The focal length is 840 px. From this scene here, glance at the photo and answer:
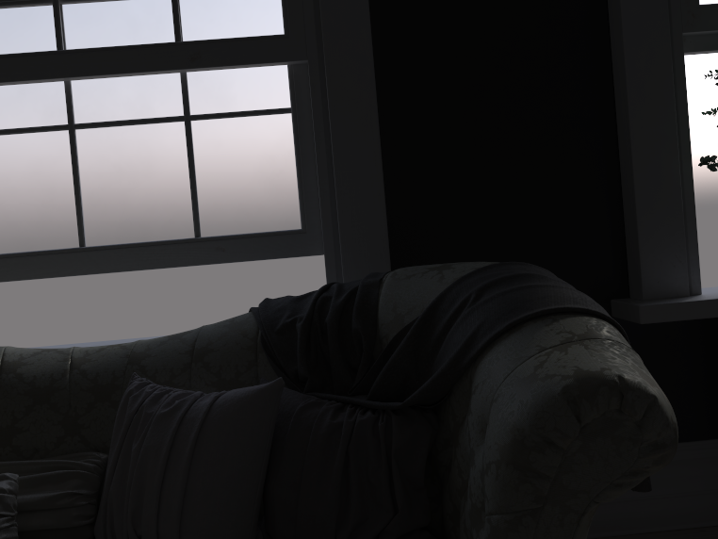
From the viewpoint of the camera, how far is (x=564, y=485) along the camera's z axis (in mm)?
1554

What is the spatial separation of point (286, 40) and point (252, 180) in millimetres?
529

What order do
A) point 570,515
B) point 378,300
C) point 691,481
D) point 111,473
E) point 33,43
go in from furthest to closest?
point 691,481 > point 33,43 > point 378,300 > point 111,473 > point 570,515

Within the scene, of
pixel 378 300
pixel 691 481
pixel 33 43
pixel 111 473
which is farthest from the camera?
pixel 691 481

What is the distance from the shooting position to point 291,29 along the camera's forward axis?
306 cm

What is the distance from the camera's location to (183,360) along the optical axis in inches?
101

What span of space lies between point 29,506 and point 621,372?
160 cm

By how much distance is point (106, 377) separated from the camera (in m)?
2.55

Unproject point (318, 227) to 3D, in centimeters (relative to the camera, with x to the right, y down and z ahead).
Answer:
(-15, -16, 314)

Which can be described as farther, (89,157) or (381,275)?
(89,157)

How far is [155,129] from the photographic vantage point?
313cm

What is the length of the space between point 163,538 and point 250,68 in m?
1.76

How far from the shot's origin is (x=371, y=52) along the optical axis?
9.98 feet

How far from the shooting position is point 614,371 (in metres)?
1.57

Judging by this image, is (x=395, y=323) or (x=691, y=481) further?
(x=691, y=481)

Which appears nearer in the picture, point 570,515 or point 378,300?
point 570,515

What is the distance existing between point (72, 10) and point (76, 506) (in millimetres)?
1780

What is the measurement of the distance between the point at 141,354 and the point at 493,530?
1.38 m

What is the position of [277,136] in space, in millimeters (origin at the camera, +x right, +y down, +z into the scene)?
(-307, -503, 3148)

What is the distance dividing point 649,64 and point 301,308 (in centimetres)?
162

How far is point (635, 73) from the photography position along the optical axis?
3082 mm

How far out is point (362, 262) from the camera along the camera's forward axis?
3.07 metres

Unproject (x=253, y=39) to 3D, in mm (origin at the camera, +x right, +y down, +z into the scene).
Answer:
(-385, -845, 3057)
